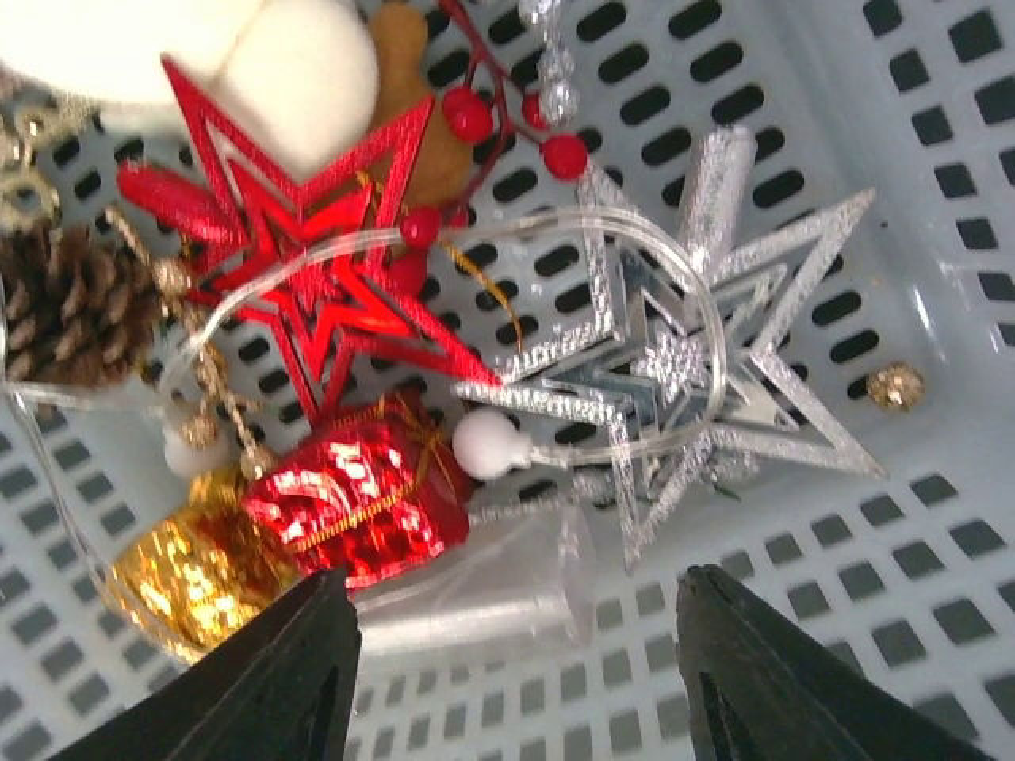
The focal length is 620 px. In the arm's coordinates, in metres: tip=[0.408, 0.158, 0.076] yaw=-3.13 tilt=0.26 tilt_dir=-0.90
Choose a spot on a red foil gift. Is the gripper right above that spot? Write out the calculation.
Red foil gift: pixel (368, 498)
Going straight down, the gripper lands at: (558, 451)
Gap right in the picture ≈ -0.040 m
Gap up in the picture ≈ -0.003 m
Picture right, in the arm's axes = (cos(yaw), sin(yaw)) = (cos(-3.13), sin(-3.13)) = (-1.000, -0.012)
Picture up, in the arm's axes = (-sin(yaw), cos(yaw)) = (0.012, -1.000)
Move = gap right × picture right + gap up × picture up = -0.040 × (-1.000, -0.012) + (-0.003) × (0.012, -1.000) = (0.040, 0.003) m
New position = tip + move = (0.408, 0.158) + (0.040, 0.003) = (0.448, 0.161) m
Distance to move = √(0.040² + 0.003²) = 0.040 m
Lined up (within 0.02 m)? 0.040 ≥ 0.02, so no
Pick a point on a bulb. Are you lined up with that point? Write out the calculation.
Bulb: pixel (487, 444)
Going straight down, the gripper lands at: (558, 451)
Gap right in the picture ≈ -0.017 m
Gap up in the picture ≈ 0.003 m
Picture right, in the arm's axes = (cos(yaw), sin(yaw)) = (cos(-3.13), sin(-3.13)) = (-1.000, -0.012)
Picture up, in the arm's axes = (-sin(yaw), cos(yaw)) = (0.012, -1.000)
Move = gap right × picture right + gap up × picture up = -0.017 × (-1.000, -0.012) + 0.003 × (0.012, -1.000) = (0.017, -0.003) m
New position = tip + move = (0.408, 0.158) + (0.017, -0.003) = (0.425, 0.155) m
Distance to move = √(0.017² + (-0.003)²) = 0.017 m
Lined up (within 0.02 m)? 0.017 < 0.02, so yes
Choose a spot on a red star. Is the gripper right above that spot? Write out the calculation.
Red star: pixel (279, 217)
Going straight down, the gripper lands at: (558, 451)
Gap right in the picture ≈ -0.057 m
Gap up in the picture ≈ 0.058 m
Picture right, in the arm's axes = (cos(yaw), sin(yaw)) = (cos(-3.13), sin(-3.13)) = (-1.000, -0.012)
Picture up, in the arm's axes = (-sin(yaw), cos(yaw)) = (0.012, -1.000)
Move = gap right × picture right + gap up × picture up = -0.057 × (-1.000, -0.012) + 0.058 × (0.012, -1.000) = (0.058, -0.057) m
New position = tip + move = (0.408, 0.158) + (0.058, -0.057) = (0.466, 0.101) m
Distance to move = √(0.058² + (-0.057)²) = 0.081 m
Lined up (within 0.02 m)? 0.081 ≥ 0.02, so no
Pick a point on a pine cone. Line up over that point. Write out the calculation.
Pine cone: pixel (83, 297)
Going straight down, the gripper lands at: (558, 451)
Gap right in the picture ≈ -0.104 m
Gap up in the picture ≈ 0.041 m
Picture right, in the arm's axes = (cos(yaw), sin(yaw)) = (cos(-3.13), sin(-3.13)) = (-1.000, -0.012)
Picture up, in the arm's axes = (-sin(yaw), cos(yaw)) = (0.012, -1.000)
Move = gap right × picture right + gap up × picture up = -0.104 × (-1.000, -0.012) + 0.041 × (0.012, -1.000) = (0.104, -0.040) m
New position = tip + move = (0.408, 0.158) + (0.104, -0.040) = (0.512, 0.118) m
Distance to move = √(0.104² + (-0.040)²) = 0.111 m
Lined up before moving (within 0.02 m)? 0.111 ≥ 0.02, so no
